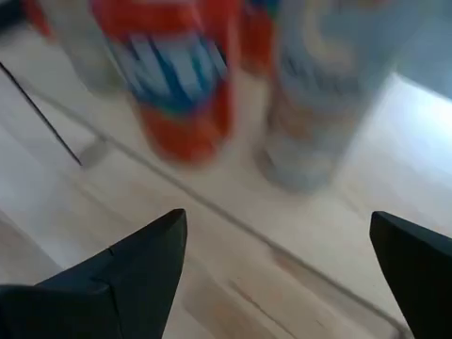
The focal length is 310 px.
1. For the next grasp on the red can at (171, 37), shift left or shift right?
left
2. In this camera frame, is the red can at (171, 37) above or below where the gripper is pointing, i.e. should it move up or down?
up
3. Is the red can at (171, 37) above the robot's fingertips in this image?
yes
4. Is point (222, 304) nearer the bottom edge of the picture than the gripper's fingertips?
yes
